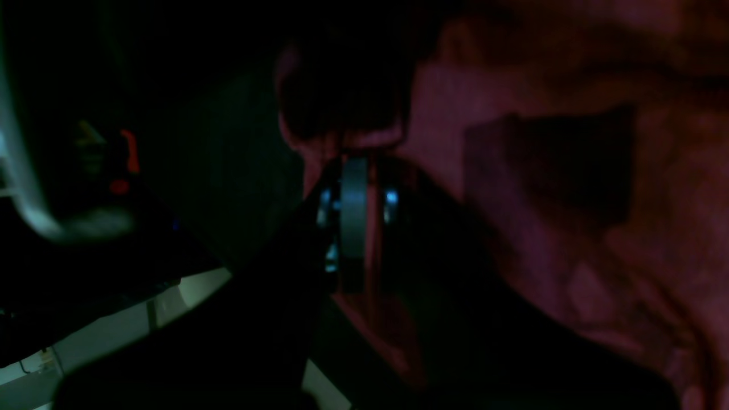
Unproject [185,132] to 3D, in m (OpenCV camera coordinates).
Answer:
(-0.179, -0.072, 0.310)

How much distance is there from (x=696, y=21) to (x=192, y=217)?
1.285 feet

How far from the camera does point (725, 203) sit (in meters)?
0.09

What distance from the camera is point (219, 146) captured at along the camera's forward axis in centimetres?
27.4

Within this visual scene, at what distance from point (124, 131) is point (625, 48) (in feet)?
1.71

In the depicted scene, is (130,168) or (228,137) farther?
(130,168)

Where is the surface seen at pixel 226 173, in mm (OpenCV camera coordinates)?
(-123, -29, 277)

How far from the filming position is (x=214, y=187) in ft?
0.98

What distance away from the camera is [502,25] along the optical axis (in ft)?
0.37

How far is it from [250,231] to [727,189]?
278 mm

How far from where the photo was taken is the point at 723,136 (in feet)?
0.28

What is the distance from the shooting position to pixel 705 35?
0.271 ft

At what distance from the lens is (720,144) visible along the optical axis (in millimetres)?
86

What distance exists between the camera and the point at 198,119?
0.29 metres

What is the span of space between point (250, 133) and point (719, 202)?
24.8 centimetres

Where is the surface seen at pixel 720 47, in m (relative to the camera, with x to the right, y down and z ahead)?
(0.096, -0.043, 0.082)

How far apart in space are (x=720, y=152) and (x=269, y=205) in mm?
236

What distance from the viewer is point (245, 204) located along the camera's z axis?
268 millimetres

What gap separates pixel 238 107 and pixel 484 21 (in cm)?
19.2
